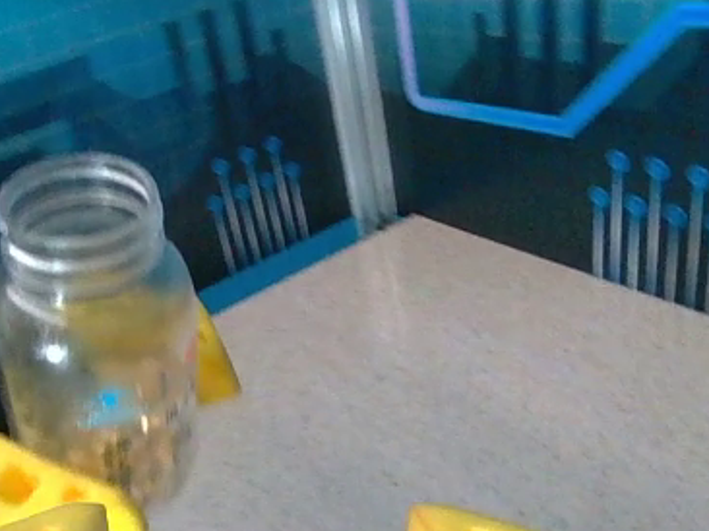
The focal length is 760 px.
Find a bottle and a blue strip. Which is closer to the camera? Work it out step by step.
Bottle: at (88, 301), depth ≈ 16.3 cm
Blue strip: at (334, 239), depth ≈ 97.2 cm
Comparison: 16.3 < 97.2
Answer: bottle
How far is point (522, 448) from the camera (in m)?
0.56
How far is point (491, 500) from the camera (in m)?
0.52
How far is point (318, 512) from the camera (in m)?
0.55
